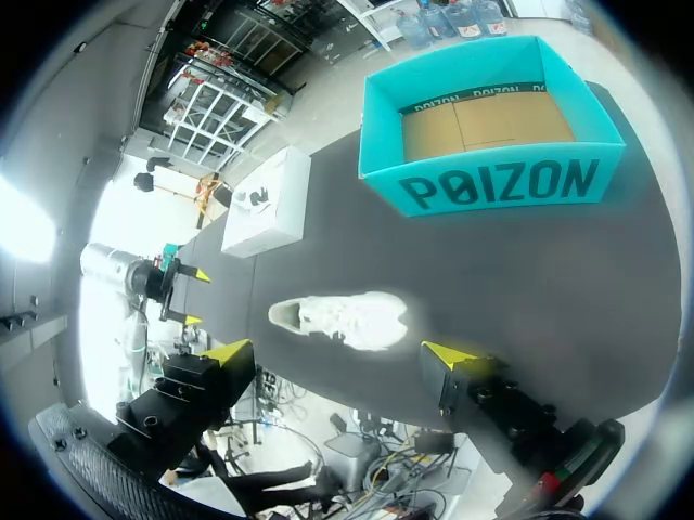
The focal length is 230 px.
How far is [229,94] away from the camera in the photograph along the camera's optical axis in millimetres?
2279

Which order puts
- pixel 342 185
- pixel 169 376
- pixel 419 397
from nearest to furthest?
pixel 169 376
pixel 419 397
pixel 342 185

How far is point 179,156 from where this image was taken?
359.1cm

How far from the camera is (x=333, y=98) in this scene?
217.4 cm

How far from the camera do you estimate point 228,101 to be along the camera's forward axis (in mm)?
2947

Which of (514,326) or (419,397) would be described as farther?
(419,397)

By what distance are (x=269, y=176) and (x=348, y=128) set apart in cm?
152.7

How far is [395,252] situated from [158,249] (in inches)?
183.13

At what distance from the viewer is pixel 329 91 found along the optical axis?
228.6cm

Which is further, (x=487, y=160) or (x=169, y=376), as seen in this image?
(x=487, y=160)

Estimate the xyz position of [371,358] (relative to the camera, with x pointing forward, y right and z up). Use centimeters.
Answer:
(42.1, 6.3, -19.0)

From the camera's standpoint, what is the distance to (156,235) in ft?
11.031

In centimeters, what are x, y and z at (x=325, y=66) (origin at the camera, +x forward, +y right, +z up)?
(258.7, -21.3, 301.9)

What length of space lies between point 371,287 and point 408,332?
119 millimetres

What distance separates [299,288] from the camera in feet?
1.965

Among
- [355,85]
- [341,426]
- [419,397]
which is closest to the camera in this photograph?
[419,397]

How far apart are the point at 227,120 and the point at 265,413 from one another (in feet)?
13.603

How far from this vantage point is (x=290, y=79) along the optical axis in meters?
3.328

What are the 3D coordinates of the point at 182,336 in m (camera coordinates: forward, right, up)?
(3.326, -2.881, -1.376)

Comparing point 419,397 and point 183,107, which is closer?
point 419,397

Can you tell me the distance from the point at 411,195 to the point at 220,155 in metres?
5.387

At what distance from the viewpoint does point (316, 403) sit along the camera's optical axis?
1.430 meters

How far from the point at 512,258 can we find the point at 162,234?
492.6 cm
